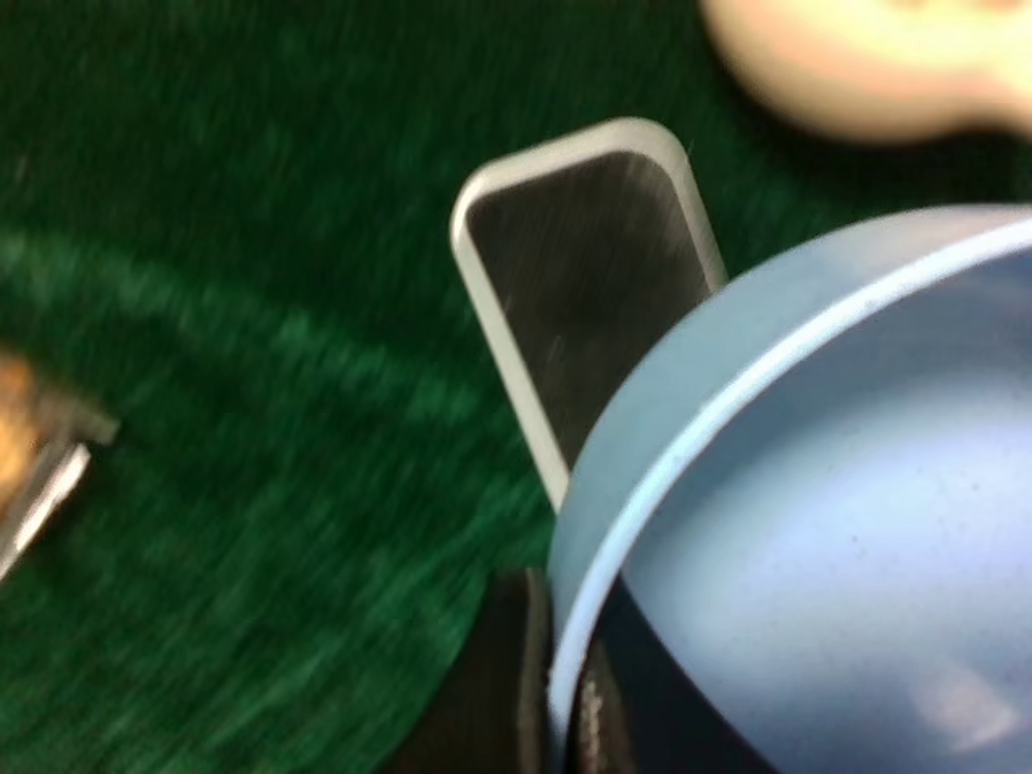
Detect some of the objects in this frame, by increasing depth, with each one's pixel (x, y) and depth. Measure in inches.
- beige plastic object: [884, 71]; 8.1 in
- black and silver smartphone: [574, 253]; 9.0 in

